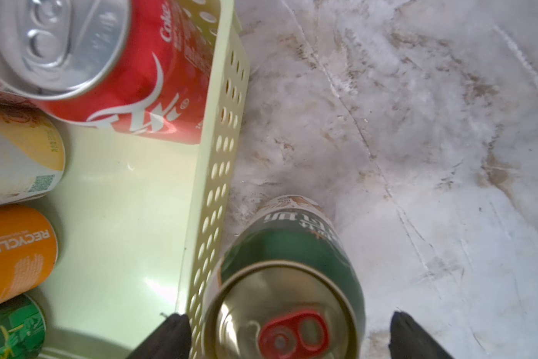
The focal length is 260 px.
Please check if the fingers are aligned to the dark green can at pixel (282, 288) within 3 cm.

yes

